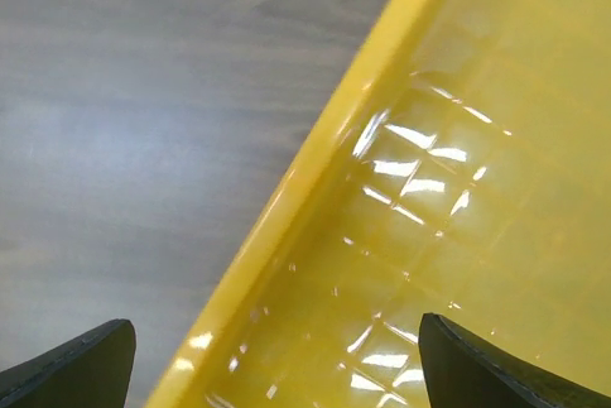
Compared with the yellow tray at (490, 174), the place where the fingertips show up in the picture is lower.
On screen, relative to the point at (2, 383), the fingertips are higher.
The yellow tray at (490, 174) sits 15.0cm from the gripper's fingertips.
